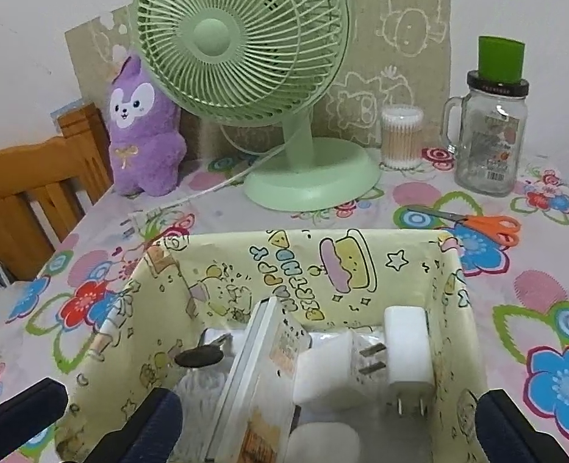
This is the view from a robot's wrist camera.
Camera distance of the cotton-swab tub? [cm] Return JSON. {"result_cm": 44.7}
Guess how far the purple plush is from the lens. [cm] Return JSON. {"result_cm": 48.7}
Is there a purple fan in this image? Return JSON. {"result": false}
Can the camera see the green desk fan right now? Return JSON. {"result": true}
